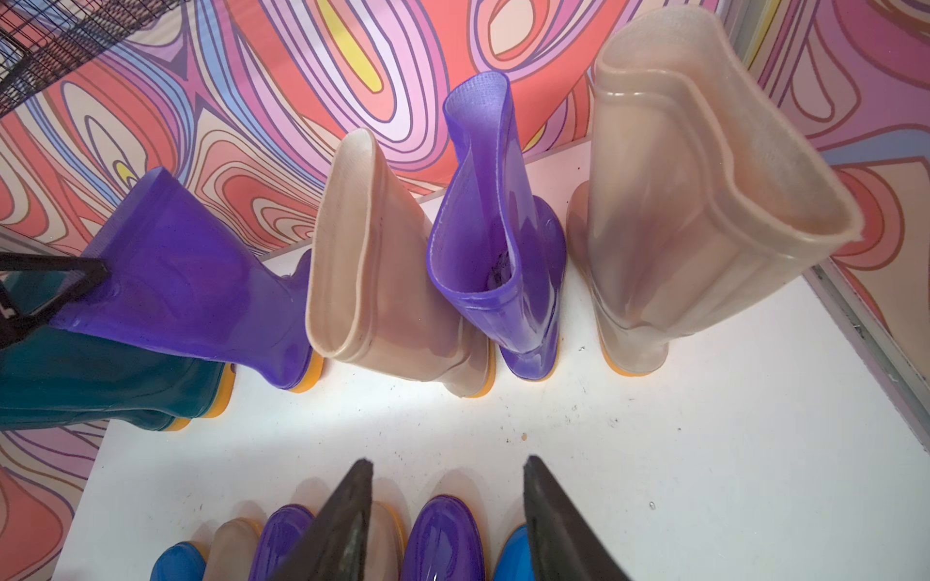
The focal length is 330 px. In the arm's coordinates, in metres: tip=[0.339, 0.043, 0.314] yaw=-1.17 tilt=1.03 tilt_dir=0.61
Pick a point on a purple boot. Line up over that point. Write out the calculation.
Purple boot: at (443, 555)
Spot straight below the gripper: (543, 492)
Offset right in the image: about -0.093 m
Offset up in the image: about -0.050 m
Image right, in the arm's axes = (cos(yaw), sin(yaw)) = (cos(-1.17), sin(-1.17)) = (0.390, -0.921)
Image up, in the arm's axes = (-sin(yaw), cos(yaw)) = (0.921, 0.390)
Move = offset right * image right + offset up * image up = -0.093 * (0.390, -0.921) + (-0.050) * (0.921, 0.390) = (-0.082, 0.066) m
Goal = tip + move = (0.339, 0.043) + (-0.082, 0.066) = (0.257, 0.109) m
Distance to move = sqrt((-0.082)^2 + 0.066^2) = 0.105 m
Lined up to begin with (within 0.02 m)? 0.105 >= 0.02, so no
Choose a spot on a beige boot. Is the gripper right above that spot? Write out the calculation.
Beige boot: at (712, 204)
Spot straight below the gripper: (543, 492)
Offset right in the image: about 0.111 m
Offset up in the image: about 0.101 m
Image right, in the arm's axes = (cos(yaw), sin(yaw)) = (cos(-1.17), sin(-1.17)) = (0.390, -0.921)
Image up, in the arm's axes = (-sin(yaw), cos(yaw)) = (0.921, 0.390)
Move = offset right * image right + offset up * image up = 0.111 * (0.390, -0.921) + 0.101 * (0.921, 0.390) = (0.136, -0.063) m
Goal = tip + move = (0.339, 0.043) + (0.136, -0.063) = (0.475, -0.020) m
Distance to move = sqrt(0.136^2 + (-0.063)^2) = 0.150 m
Lined up (within 0.02 m)? 0.150 >= 0.02, so no
